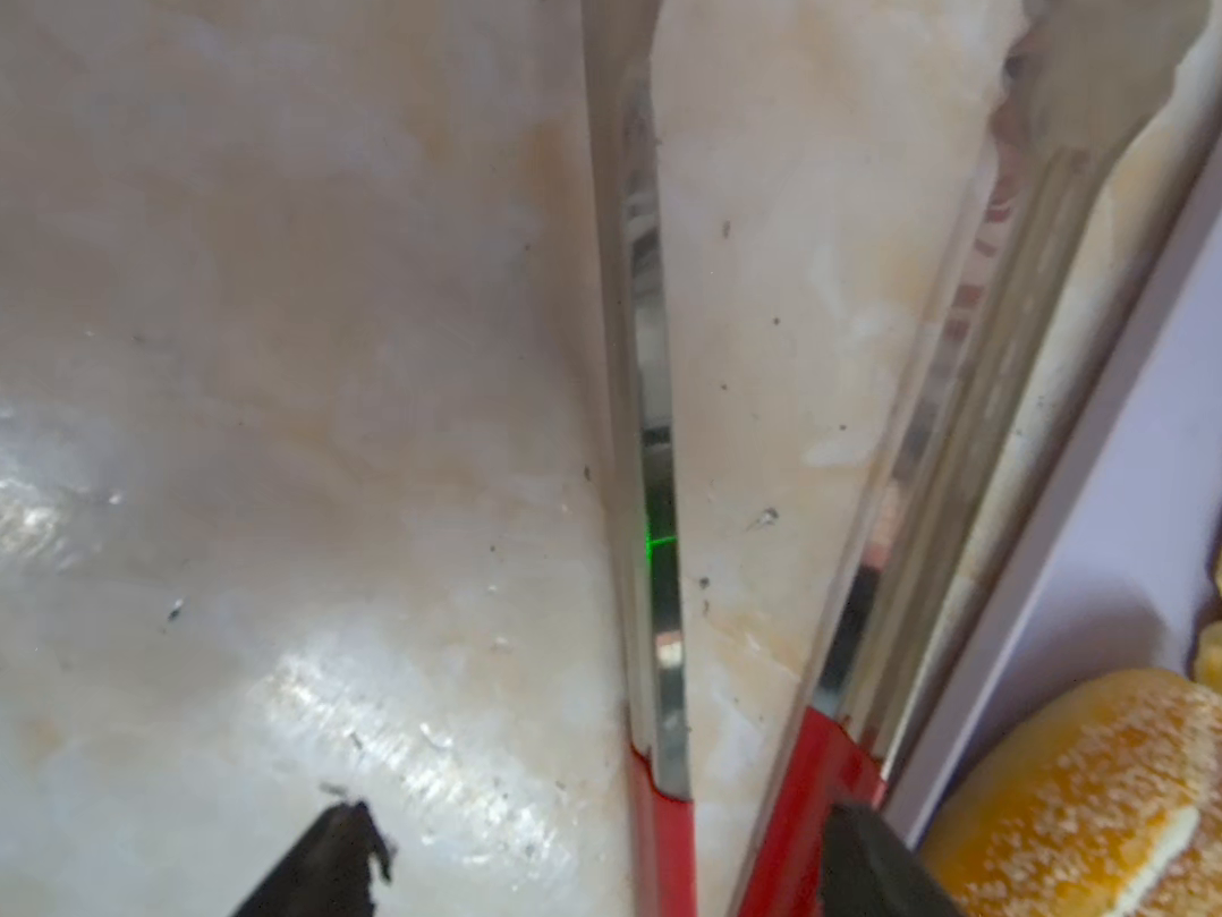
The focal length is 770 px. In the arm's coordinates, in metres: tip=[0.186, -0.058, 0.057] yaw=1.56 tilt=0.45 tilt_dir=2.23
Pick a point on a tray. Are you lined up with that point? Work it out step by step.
Tray: pixel (1105, 589)
Where the gripper would land: (484, 646)
Offset right in the image ≈ 0.165 m
Offset up in the image ≈ -0.013 m (as if seen from straight overhead; perspective puts the point's pixel above the landing spot)
Image right, in the arm's axes = (cos(yaw), sin(yaw)) = (cos(1.56), sin(1.56)) = (0.011, 1.000)
Image up, in the arm's axes = (-sin(yaw), cos(yaw)) = (-1.000, 0.011)
Move = offset right × image right + offset up × image up = 0.165 × (0.011, 1.000) + (-0.013) × (-1.000, 0.011) = (0.015, 0.165) m
Goal = tip + move = (0.186, -0.058) + (0.015, 0.165) = (0.201, 0.107) m
Distance to move = √(0.015² + 0.165²) = 0.166 m
Lined up (within 0.02 m)? 0.166 ≥ 0.02, so no
